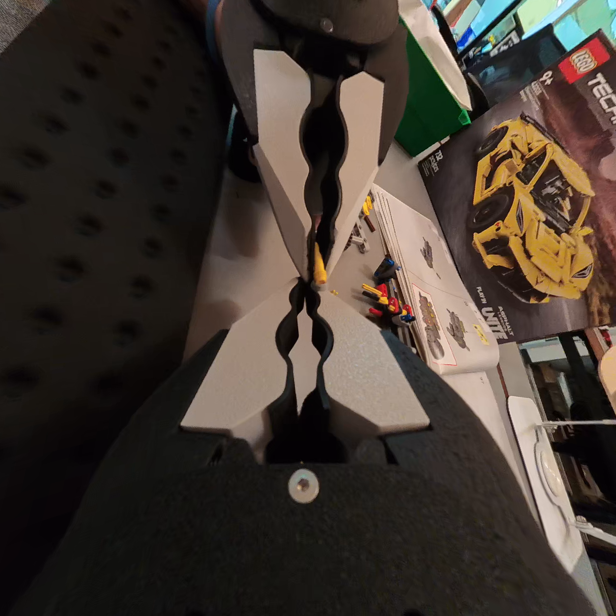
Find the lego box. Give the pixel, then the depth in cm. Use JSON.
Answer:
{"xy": [533, 206], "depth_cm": 39.3}

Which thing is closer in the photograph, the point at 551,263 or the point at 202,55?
the point at 202,55

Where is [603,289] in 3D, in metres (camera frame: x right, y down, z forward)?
(0.389, -0.024, 0.340)

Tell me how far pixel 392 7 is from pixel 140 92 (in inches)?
5.45

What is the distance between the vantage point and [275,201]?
11.9cm

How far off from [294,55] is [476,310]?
1.363ft

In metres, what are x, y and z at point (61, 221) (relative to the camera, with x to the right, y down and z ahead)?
(-0.099, -0.035, 0.104)

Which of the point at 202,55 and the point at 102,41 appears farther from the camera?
the point at 202,55

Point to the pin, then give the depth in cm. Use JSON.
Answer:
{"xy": [319, 266], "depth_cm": 12.2}

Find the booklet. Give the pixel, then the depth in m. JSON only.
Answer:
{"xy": [433, 300], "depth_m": 0.347}

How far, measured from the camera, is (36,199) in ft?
0.33

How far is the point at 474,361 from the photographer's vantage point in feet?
1.08

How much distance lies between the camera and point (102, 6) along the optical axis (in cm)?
14.8

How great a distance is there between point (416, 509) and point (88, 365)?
0.11 meters

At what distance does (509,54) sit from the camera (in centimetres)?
116.4

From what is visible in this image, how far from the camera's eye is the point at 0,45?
0.12m

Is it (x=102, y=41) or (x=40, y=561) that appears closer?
(x=40, y=561)

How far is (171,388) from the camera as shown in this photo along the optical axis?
0.07 metres

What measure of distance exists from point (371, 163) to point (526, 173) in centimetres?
43.3

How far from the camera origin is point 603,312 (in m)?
0.34
